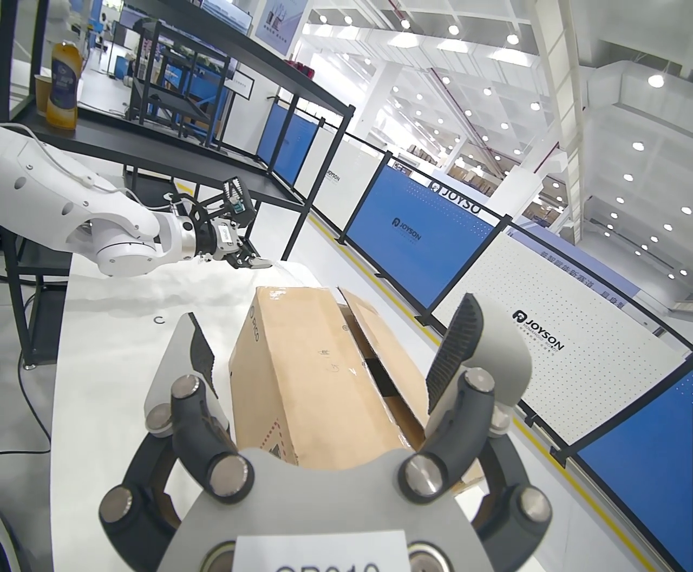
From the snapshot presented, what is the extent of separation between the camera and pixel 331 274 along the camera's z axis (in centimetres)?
234.4

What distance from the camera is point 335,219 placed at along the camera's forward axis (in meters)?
3.41

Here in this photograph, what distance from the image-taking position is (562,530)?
52.57 inches

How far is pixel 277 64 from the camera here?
641 millimetres

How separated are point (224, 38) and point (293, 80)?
7.34 inches

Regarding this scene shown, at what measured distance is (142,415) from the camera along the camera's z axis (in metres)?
0.35

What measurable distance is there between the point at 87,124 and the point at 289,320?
0.85 meters

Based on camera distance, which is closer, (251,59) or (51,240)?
(51,240)

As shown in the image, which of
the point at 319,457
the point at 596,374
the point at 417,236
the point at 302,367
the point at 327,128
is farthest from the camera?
the point at 327,128

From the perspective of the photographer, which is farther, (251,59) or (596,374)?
(596,374)

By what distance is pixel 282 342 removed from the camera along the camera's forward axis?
32.1cm

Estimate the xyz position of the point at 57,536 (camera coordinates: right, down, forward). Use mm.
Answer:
(-250, 224, 224)

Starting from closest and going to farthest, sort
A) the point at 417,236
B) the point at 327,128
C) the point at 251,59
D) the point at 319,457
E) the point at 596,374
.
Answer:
the point at 319,457
the point at 251,59
the point at 596,374
the point at 417,236
the point at 327,128

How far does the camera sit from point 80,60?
1.798ft

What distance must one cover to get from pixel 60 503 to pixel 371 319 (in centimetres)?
40.7

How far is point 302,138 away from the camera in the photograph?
3.79m

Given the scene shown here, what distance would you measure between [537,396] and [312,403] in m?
2.39

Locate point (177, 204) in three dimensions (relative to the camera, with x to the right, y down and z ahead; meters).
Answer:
(-0.257, -0.146, 0.441)

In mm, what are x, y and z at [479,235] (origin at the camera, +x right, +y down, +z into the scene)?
(1291, -474, 2219)

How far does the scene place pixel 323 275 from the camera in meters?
2.27

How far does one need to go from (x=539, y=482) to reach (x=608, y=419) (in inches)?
25.62

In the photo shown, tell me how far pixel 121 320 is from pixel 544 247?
2493 millimetres

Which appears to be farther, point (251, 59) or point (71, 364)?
point (251, 59)
